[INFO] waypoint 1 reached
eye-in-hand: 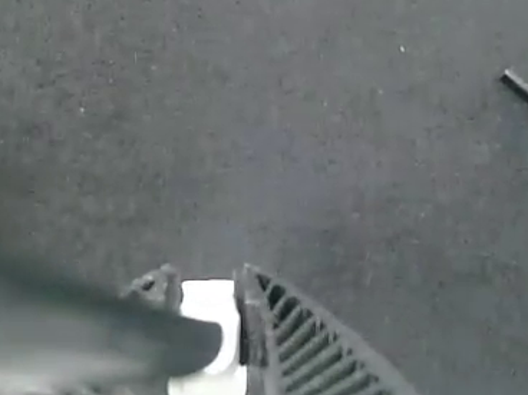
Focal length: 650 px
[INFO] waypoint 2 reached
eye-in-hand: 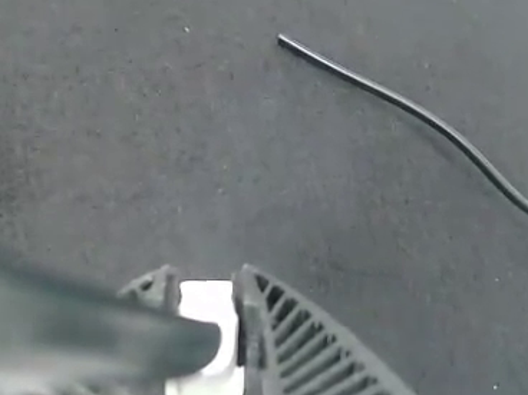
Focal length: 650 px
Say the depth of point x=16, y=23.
9.0 in

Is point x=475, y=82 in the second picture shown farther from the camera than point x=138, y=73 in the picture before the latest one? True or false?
true

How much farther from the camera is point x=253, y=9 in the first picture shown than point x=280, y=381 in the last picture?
4.4 in

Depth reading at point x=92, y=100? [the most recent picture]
8.9 in

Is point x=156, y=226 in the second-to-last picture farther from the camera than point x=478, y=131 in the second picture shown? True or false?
false

